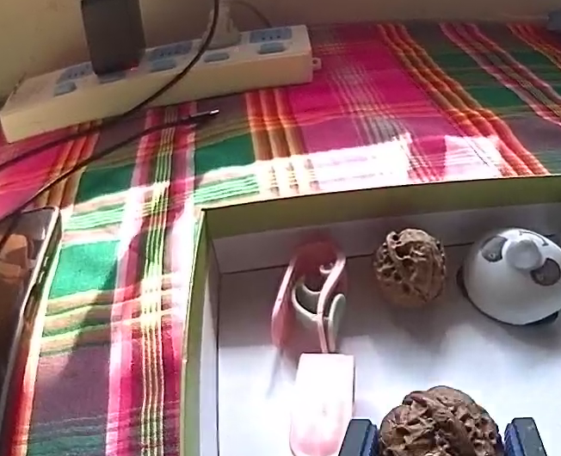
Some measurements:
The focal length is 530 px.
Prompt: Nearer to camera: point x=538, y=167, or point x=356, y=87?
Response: Point x=538, y=167.

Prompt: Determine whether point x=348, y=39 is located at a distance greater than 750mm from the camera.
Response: Nope.

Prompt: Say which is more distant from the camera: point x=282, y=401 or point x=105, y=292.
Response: Point x=105, y=292.

